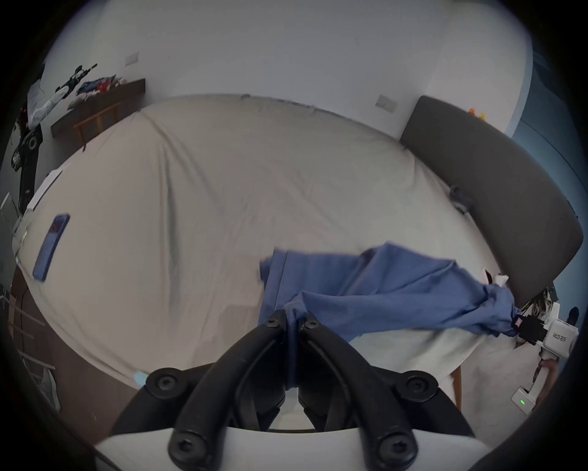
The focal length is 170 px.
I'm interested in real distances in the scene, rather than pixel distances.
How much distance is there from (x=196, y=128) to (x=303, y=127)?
414mm

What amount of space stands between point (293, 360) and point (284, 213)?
0.228 m

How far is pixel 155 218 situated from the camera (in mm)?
221

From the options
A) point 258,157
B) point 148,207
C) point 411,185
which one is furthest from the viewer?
point 411,185

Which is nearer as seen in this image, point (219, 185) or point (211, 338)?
point (211, 338)

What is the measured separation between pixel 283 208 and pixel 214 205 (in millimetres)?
116

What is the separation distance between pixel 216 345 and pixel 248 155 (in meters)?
0.389

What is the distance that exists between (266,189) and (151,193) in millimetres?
224

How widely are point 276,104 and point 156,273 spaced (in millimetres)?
1138

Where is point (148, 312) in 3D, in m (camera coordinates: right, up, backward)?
(-0.169, -0.089, -0.143)

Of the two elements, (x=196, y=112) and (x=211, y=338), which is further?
(x=196, y=112)

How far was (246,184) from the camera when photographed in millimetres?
311

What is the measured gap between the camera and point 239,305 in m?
0.180

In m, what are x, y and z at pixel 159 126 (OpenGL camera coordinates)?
(-0.514, 0.419, -0.445)

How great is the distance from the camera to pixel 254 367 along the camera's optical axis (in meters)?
0.055

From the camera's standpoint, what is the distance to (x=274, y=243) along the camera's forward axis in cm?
24.2

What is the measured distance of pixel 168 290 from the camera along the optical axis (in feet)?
0.549

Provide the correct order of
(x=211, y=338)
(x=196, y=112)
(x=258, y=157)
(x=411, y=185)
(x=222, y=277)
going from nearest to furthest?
(x=211, y=338)
(x=222, y=277)
(x=258, y=157)
(x=411, y=185)
(x=196, y=112)

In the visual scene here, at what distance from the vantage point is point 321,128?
0.689 metres

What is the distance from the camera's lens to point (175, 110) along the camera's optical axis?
23.42 inches

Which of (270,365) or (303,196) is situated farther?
(303,196)

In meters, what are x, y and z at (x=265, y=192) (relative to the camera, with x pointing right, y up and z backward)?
(-0.052, 0.080, -0.308)

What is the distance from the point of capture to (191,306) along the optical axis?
0.164 metres
